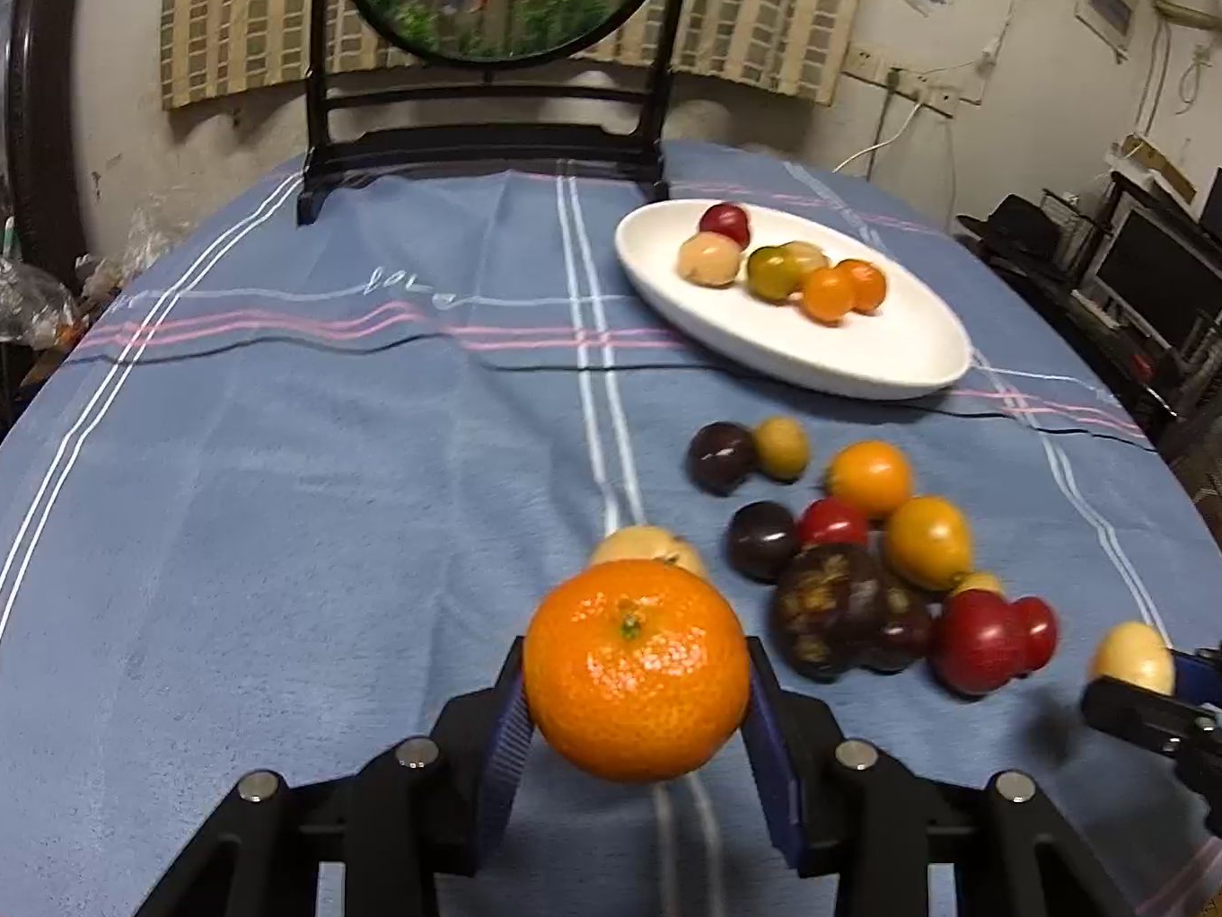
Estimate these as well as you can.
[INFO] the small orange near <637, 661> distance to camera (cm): 9.5
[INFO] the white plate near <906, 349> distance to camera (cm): 34.8
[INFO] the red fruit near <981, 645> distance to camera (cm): 16.3
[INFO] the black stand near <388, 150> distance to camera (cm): 42.2
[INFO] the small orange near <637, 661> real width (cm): 4.4
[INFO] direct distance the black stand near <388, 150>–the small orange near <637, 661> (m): 0.558
